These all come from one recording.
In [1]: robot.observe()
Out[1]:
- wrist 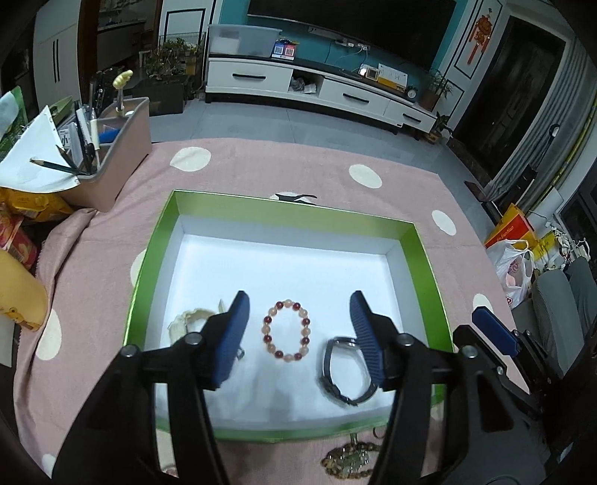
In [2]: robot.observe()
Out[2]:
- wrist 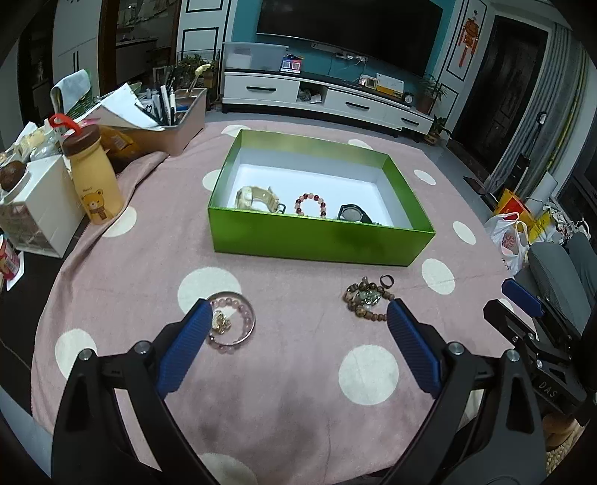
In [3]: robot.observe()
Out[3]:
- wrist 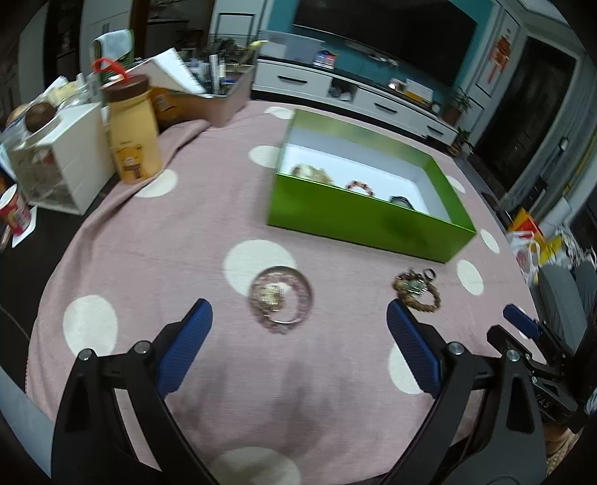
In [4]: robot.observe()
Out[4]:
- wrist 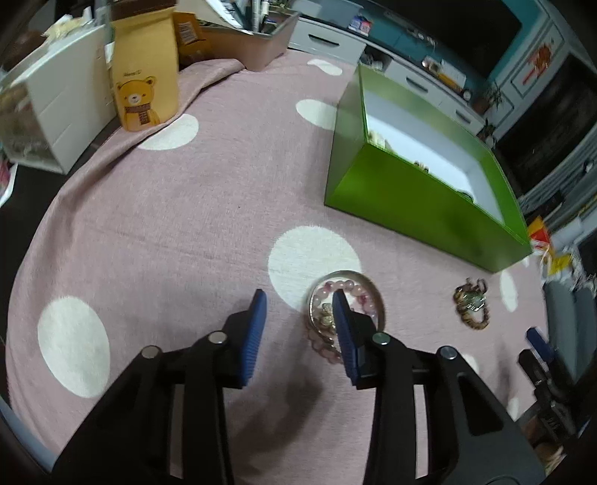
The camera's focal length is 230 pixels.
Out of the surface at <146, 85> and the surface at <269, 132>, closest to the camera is the surface at <146, 85>.
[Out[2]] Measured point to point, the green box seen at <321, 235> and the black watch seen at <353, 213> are 102 millimetres apart.
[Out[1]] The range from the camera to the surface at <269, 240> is 266 millimetres.
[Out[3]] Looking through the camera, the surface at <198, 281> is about 199 millimetres away.
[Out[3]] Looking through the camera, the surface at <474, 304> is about 260 millimetres away.
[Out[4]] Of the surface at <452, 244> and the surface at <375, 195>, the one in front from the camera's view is the surface at <375, 195>.
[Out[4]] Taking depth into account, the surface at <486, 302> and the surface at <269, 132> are 325 millimetres apart.
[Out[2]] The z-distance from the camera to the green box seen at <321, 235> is 252 millimetres.
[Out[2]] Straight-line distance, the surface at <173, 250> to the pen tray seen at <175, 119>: 295 millimetres.
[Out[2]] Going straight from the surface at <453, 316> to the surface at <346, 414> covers 212 millimetres.
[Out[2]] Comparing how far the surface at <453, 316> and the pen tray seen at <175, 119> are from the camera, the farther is the pen tray seen at <175, 119>.
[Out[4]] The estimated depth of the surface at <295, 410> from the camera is 112 millimetres.
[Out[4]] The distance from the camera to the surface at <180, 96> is 197 millimetres.
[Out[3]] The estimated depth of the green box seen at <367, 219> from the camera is 243 millimetres.
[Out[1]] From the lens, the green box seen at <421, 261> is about 232 millimetres away.
